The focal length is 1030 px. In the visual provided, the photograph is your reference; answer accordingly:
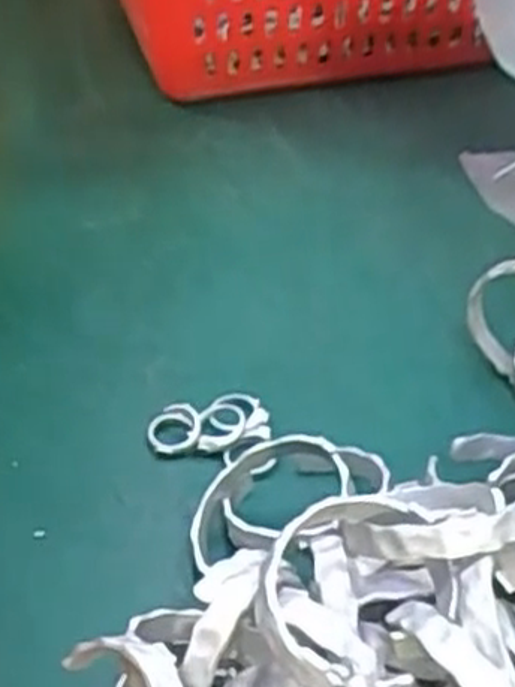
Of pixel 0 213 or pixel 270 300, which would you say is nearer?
pixel 270 300

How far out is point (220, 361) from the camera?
0.458 m

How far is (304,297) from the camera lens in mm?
504

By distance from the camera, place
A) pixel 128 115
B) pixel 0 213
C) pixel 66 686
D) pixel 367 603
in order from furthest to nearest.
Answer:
pixel 128 115
pixel 0 213
pixel 66 686
pixel 367 603

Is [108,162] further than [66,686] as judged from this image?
Yes

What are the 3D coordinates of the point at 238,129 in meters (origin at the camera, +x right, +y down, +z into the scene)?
(-0.012, -0.126, 0.625)

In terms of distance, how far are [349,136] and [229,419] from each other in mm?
268

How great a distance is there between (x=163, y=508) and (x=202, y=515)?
0.023 m

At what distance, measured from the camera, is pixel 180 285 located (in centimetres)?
50.1

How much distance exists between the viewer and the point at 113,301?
0.484 m

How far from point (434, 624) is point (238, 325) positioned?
227 millimetres

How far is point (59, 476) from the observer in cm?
40.2

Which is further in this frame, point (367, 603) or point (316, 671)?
point (367, 603)

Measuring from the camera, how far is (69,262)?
506mm

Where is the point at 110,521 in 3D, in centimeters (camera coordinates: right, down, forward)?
(-5.6, 6.8, 38.7)

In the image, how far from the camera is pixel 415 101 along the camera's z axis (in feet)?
2.194

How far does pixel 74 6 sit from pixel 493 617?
58.3cm

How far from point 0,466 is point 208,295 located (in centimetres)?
14.2

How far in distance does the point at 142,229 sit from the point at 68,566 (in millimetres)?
216

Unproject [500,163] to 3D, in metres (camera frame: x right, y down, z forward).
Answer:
(0.132, -0.097, 0.587)

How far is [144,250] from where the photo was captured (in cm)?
51.8

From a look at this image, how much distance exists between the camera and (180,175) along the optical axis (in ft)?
1.885

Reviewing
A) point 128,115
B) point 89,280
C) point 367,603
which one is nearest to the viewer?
point 367,603
